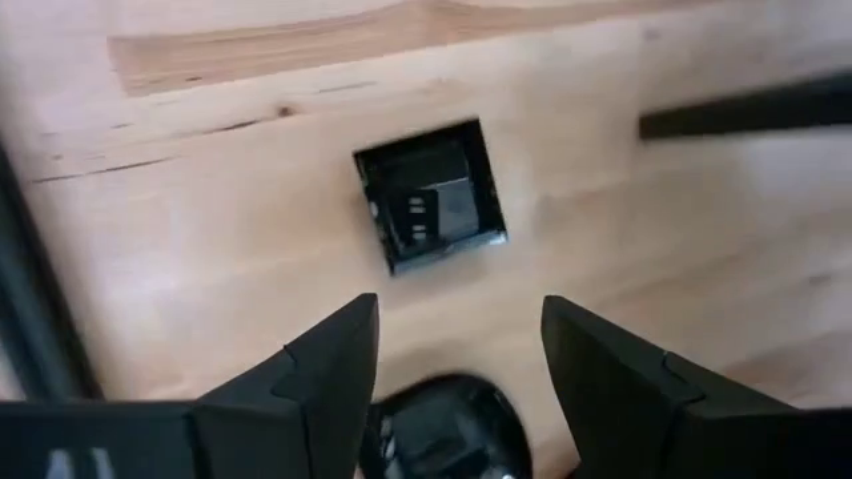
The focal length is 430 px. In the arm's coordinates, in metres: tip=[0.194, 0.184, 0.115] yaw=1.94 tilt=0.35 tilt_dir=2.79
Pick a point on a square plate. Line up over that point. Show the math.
Square plate: at (429, 196)
Where the gripper would land: (398, 263)
Error right in the picture ≈ 0.016 m
Error up in the picture ≈ 0.033 m
Picture right, in the arm's axes = (cos(yaw), sin(yaw)) = (cos(1.94), sin(1.94)) = (-0.361, 0.933)
Picture up, in the arm's axes = (-sin(yaw), cos(yaw)) = (-0.933, -0.361)
Move = error right × picture right + error up × picture up = 0.016 × (-0.361, 0.933) + 0.033 × (-0.933, -0.361) = (-0.037, 0.003) m
New position = tip + move = (0.194, 0.184) + (-0.037, 0.003) = (0.157, 0.187) m
Distance to move = √((-0.037)² + 0.003²) = 0.037 m
Lined up before the move (within 0.02 m)? 0.037 ≥ 0.02, so no
